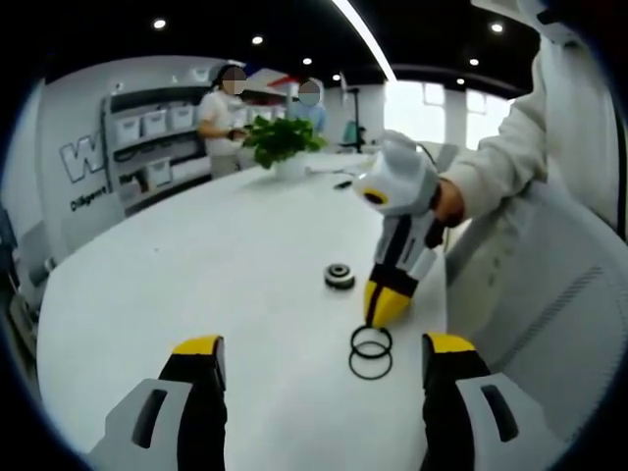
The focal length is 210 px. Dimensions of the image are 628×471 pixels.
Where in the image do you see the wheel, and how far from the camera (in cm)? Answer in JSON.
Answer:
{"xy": [340, 276], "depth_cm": 27.8}

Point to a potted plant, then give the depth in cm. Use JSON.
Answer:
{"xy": [280, 137], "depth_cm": 76.2}

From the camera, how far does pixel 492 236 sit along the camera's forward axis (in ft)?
0.786

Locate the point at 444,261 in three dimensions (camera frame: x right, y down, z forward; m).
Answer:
(0.217, 0.036, 0.319)

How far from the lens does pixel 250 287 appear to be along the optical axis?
287 millimetres

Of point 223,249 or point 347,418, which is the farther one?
point 223,249

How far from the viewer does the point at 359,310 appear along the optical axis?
0.244 m

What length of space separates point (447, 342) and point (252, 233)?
0.429m

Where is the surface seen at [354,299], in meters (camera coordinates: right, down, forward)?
(0.045, 0.076, 0.261)

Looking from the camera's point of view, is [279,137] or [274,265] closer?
[274,265]

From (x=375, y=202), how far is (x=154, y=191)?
228.2 cm

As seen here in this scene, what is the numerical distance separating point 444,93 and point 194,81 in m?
5.264

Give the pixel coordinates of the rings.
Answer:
(370, 351)

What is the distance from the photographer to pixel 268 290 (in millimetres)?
282

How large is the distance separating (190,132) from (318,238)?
2.562 meters

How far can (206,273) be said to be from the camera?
320mm

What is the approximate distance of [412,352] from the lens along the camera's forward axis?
0.596 feet

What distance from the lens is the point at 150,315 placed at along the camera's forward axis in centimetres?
22.2

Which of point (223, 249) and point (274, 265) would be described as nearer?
point (274, 265)

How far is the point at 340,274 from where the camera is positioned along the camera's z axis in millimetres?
280
